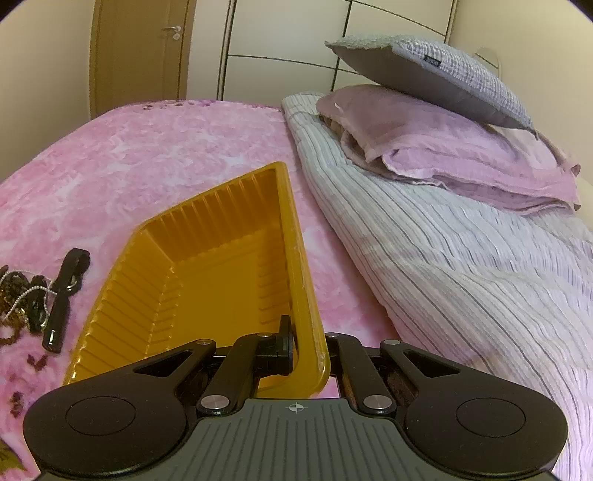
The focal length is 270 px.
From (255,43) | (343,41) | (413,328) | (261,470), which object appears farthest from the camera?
(255,43)

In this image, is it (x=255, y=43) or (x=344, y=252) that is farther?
(x=255, y=43)

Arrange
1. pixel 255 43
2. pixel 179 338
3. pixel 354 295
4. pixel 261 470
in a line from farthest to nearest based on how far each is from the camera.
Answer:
pixel 255 43 → pixel 354 295 → pixel 179 338 → pixel 261 470

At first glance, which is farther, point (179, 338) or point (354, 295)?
point (354, 295)

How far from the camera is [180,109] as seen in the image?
3.227 feet

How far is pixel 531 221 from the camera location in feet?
1.474

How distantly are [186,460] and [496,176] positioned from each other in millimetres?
627

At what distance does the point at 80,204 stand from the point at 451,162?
2.240 feet

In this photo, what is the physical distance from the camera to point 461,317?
0.198m

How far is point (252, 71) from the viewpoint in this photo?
1.817m

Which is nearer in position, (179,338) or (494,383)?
(494,383)

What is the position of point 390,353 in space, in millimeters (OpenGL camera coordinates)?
(29, -30, -78)

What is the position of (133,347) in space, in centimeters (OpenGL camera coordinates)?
(-13.6, -7.7, -19.3)

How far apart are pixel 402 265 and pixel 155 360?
0.249m

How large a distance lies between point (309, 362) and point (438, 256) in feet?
0.722

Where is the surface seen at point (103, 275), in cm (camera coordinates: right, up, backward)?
(-24.7, -2.7, -29.4)

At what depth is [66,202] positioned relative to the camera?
39.3cm

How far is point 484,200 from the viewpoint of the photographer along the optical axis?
48.4 cm

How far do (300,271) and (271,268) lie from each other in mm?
107

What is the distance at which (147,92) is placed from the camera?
1714 mm

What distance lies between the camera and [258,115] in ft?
3.316

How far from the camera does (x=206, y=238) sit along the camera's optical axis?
295mm

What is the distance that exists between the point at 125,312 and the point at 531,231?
59.6cm
